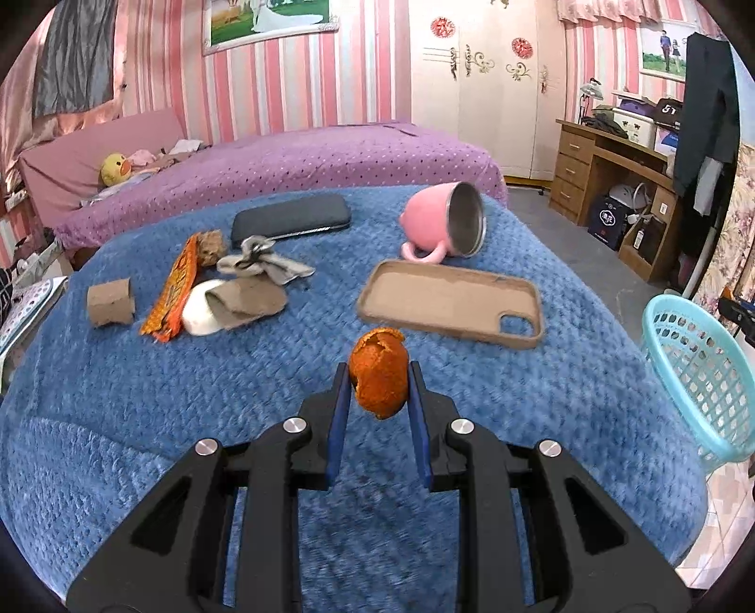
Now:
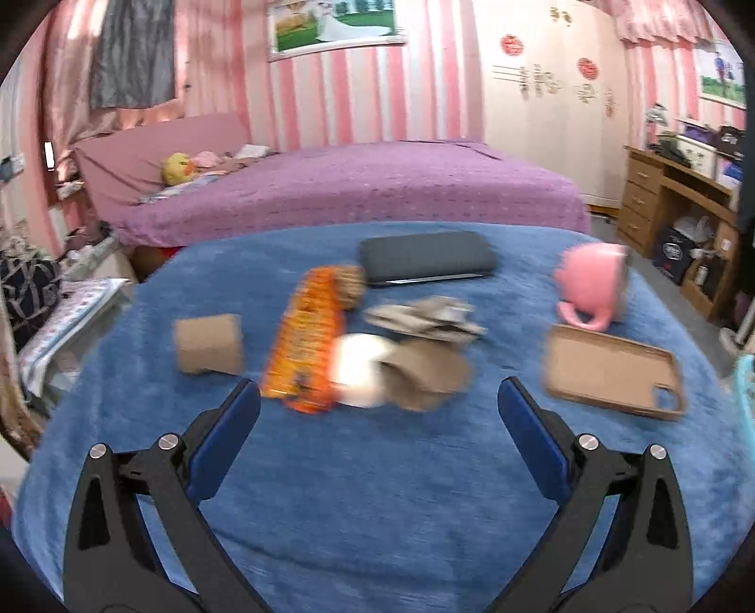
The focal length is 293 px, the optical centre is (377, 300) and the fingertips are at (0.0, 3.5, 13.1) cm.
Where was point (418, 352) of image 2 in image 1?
[238, 284]
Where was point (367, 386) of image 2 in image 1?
[204, 316]
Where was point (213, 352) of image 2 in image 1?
[112, 306]
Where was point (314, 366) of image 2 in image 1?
[175, 307]
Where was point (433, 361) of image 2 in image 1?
[249, 290]
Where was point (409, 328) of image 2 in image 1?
[234, 268]
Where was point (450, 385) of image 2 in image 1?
[259, 308]
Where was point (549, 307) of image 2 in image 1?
[392, 249]
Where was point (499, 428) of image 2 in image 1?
[301, 344]
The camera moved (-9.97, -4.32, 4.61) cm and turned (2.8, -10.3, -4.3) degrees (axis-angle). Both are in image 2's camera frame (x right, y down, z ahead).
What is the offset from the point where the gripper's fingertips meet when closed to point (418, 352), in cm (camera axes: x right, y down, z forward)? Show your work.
In image 1: (238, 284)
Lens distortion: too large to triangulate
Depth: about 19.3 cm
Right of the camera = (x - centre x) * depth / focal length = (418 - 377) * 19.3 / 293 = 2.7 cm
Down from the camera = (y - centre y) * depth / focal length = (352 - 300) * 19.3 / 293 = 3.4 cm
From the fingertips = (right, down, depth) - fingertips = (2.7, 3.4, 19.3) - (0.0, 3.5, 13.1) = (2.7, -0.1, 6.2) cm
Between the fingers? no
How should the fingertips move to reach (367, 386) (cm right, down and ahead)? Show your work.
In image 1: (204, 316)
Lens distortion: too large to triangulate
Depth: about 19.0 cm
Right of the camera: about -0.6 cm
Down from the camera: about 5.8 cm
From the fingertips = (right, down, depth) - fingertips = (-0.6, 5.8, 19.0) - (0.0, 3.5, 13.1) = (-0.6, 2.3, 5.9) cm
Between the fingers? no
